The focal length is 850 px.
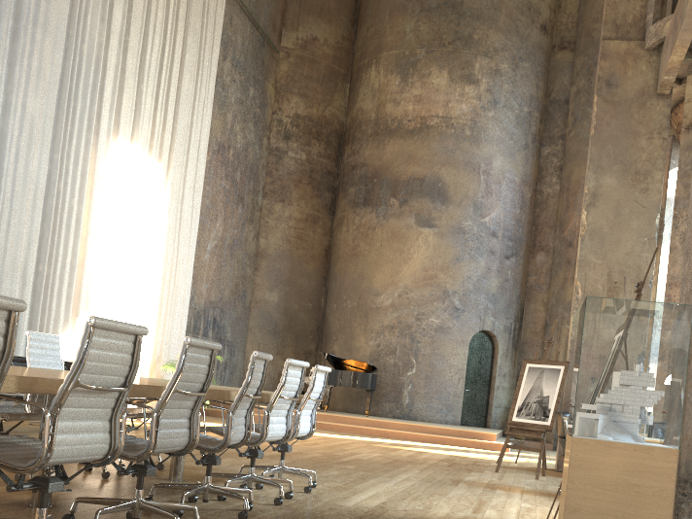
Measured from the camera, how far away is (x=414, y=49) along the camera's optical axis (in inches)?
819

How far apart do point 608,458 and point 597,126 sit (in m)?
9.09

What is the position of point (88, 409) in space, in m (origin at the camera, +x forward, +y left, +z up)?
(3.51, 1.06, -0.62)

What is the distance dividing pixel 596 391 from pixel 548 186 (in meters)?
39.9

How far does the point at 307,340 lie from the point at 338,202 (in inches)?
141

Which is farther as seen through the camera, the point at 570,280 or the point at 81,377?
the point at 570,280

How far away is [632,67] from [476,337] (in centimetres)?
844

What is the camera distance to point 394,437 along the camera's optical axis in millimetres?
16773

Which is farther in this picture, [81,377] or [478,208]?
[478,208]

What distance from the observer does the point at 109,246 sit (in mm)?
13765

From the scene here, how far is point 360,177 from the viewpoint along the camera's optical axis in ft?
69.3

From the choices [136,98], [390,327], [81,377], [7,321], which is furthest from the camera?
[390,327]

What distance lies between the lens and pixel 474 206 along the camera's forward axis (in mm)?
20070

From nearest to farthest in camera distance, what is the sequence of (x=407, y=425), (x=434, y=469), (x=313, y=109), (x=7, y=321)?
(x=7, y=321) < (x=434, y=469) < (x=407, y=425) < (x=313, y=109)

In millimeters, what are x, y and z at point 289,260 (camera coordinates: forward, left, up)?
(21266, 1397, -55)

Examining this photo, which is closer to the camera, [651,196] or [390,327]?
[651,196]

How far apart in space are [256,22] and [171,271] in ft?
22.0

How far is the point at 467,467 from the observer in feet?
36.4

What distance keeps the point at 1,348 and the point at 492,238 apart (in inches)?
707

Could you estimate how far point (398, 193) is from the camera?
2028cm

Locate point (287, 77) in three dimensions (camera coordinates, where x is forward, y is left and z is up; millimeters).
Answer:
(21715, 1427, 4402)

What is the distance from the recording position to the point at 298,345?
21281mm

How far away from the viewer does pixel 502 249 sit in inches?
799
